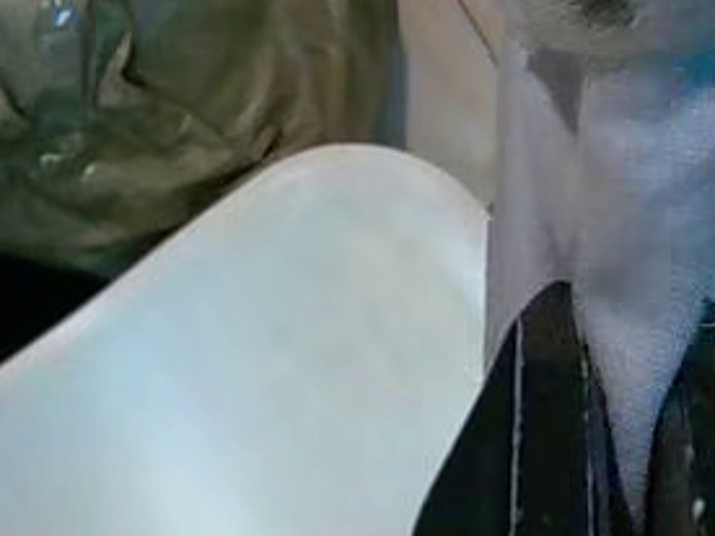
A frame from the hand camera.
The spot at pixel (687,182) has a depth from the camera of 7.7 centimeters.
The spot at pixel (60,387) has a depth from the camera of 82.7 centimeters.
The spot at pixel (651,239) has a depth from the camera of 7.9 centimeters.
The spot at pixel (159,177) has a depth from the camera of 98.7 centimeters.
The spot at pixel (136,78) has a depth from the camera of 94.9 centimeters.
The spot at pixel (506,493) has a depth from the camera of 7.3 centimeters.
